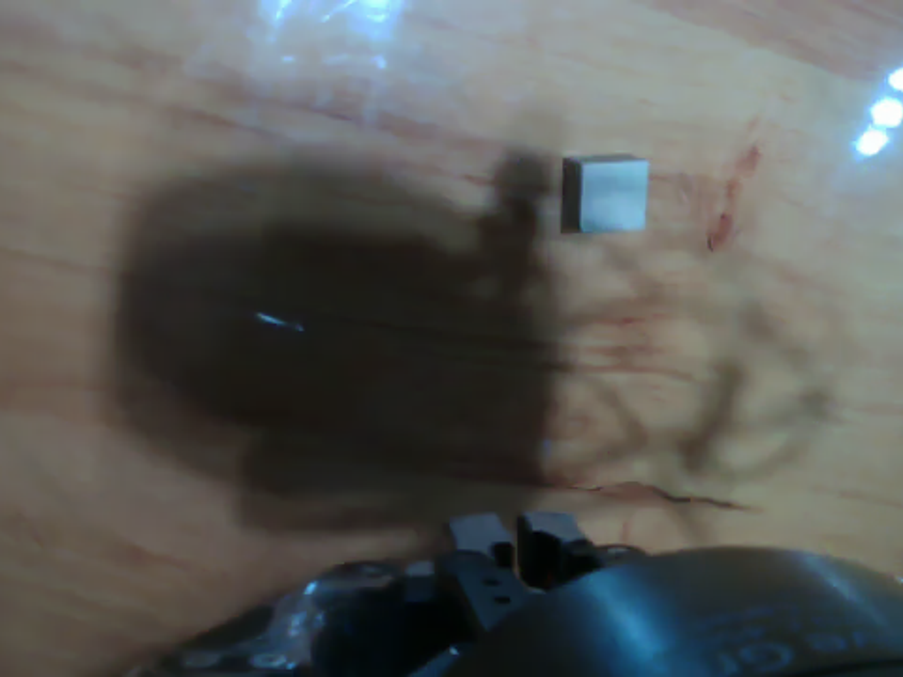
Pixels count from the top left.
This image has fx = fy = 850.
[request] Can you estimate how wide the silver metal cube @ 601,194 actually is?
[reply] It's about 36 millimetres across.
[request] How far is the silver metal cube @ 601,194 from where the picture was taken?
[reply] That's 377 millimetres.
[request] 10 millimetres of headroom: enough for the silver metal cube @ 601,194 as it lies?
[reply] no
